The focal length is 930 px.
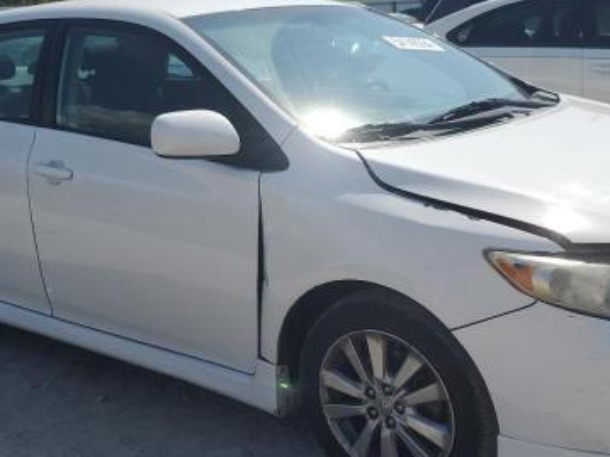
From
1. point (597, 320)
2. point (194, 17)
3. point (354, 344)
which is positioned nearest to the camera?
point (597, 320)

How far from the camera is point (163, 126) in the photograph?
10.0 feet

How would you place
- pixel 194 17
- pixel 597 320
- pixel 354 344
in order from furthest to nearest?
pixel 194 17 → pixel 354 344 → pixel 597 320

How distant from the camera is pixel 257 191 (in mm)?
3101

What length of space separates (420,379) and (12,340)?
261cm

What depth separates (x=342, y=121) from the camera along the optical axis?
324 cm

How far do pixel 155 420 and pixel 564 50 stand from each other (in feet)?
16.5

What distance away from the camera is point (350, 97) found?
11.2 feet

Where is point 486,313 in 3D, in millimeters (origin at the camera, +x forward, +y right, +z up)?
(2599, 508, -237)

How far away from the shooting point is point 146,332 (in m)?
3.59

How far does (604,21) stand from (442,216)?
17.1ft

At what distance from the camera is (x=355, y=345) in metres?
2.96

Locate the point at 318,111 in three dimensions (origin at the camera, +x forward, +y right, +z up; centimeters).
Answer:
(326, 5, 41)

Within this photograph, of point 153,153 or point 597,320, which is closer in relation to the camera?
point 597,320

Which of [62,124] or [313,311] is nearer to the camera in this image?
[313,311]

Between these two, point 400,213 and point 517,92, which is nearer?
point 400,213

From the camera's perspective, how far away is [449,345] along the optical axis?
8.85ft

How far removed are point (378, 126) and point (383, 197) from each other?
1.62 feet

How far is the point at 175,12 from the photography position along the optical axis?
11.9 feet

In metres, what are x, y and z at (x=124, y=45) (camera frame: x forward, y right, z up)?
(3.68, -0.71, 0.72)

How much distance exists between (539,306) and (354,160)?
78 cm

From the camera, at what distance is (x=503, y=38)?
776 cm

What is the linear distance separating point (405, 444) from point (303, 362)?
0.43m
